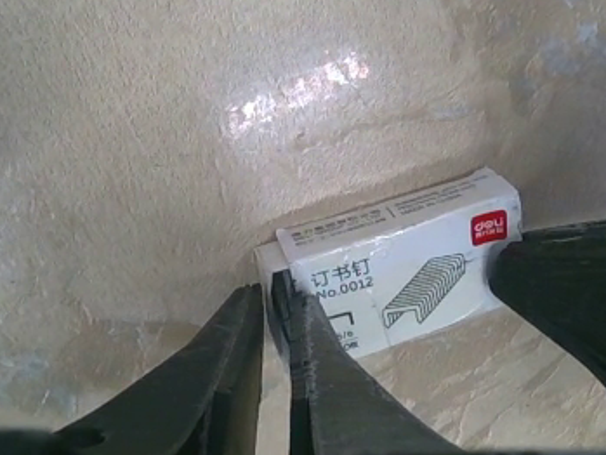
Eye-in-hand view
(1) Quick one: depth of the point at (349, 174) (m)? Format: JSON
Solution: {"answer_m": 0.157}
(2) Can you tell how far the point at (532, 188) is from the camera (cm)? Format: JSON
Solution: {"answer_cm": 17.2}
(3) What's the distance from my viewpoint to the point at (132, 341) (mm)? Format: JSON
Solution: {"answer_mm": 159}
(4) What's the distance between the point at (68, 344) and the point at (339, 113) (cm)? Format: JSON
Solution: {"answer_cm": 8.1}
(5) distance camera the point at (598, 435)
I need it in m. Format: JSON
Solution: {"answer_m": 0.216}
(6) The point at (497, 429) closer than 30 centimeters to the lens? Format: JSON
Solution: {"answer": true}
